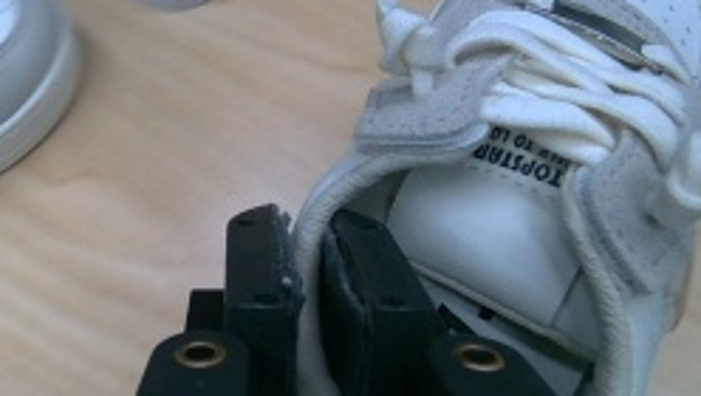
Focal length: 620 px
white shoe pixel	x=555, y=140
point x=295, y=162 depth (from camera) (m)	0.217
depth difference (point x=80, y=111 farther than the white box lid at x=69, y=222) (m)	not found
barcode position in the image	not in the image
